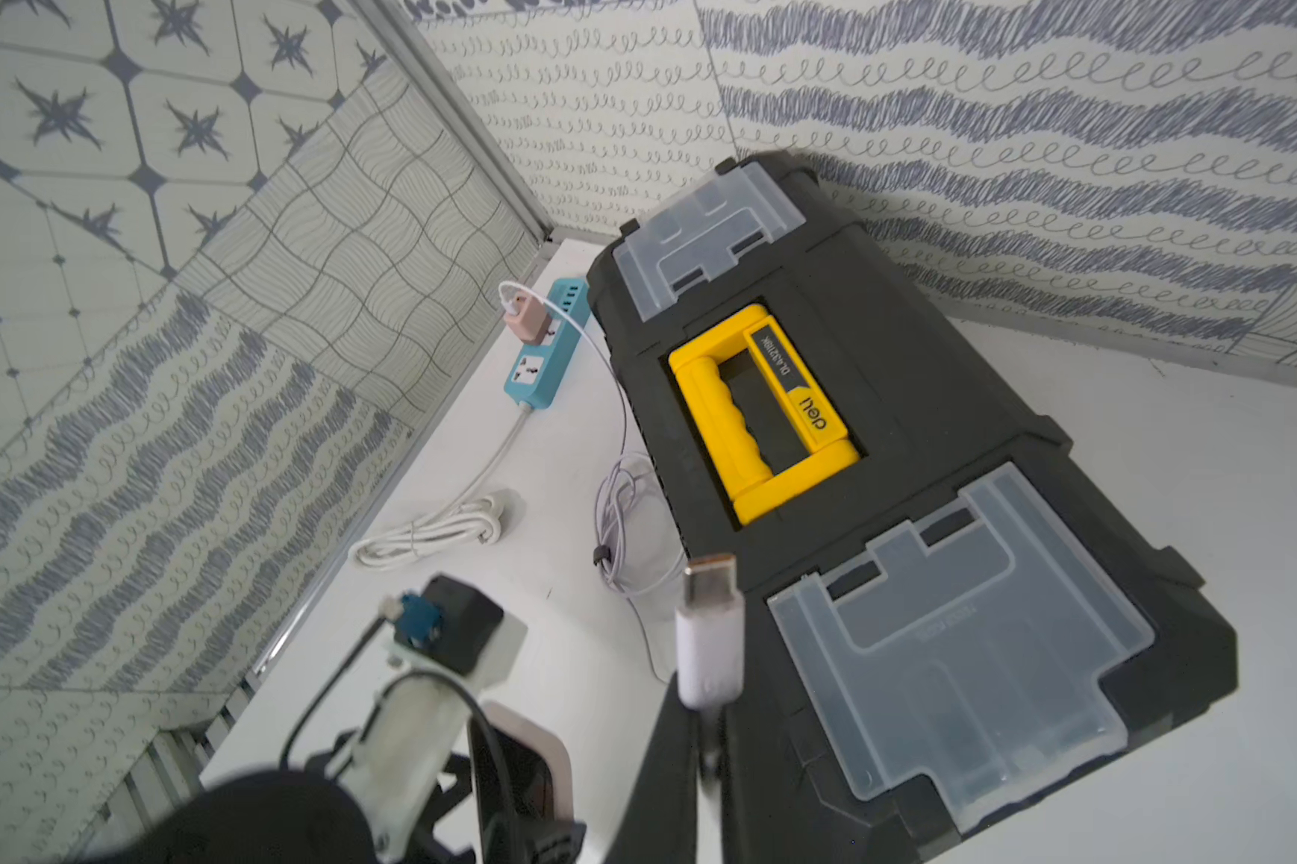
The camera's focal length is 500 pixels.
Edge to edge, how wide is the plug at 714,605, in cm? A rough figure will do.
1
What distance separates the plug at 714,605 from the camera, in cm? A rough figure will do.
8
